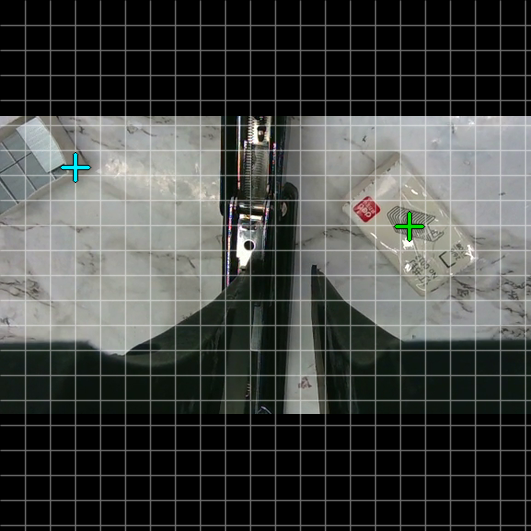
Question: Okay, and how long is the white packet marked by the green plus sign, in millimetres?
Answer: 54

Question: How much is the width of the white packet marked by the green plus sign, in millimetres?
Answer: 30

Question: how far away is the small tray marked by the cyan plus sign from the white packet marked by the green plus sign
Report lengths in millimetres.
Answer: 147

